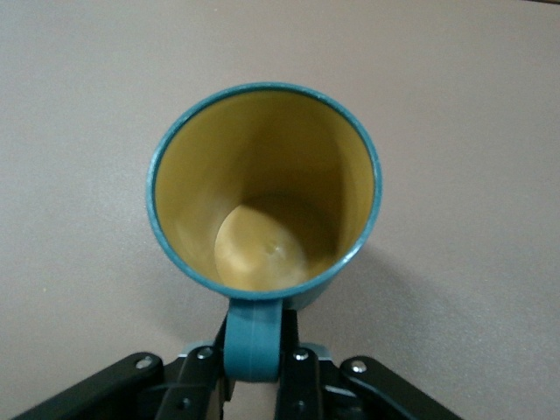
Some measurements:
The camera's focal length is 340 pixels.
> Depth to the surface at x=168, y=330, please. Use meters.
0.197 m.
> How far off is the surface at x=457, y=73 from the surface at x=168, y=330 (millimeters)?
265 mm.
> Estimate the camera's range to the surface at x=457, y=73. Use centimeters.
24.8 cm.
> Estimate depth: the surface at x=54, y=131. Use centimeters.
28.0 cm.
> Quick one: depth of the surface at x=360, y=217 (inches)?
5.1 in.
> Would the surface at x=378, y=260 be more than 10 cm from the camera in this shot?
Yep.
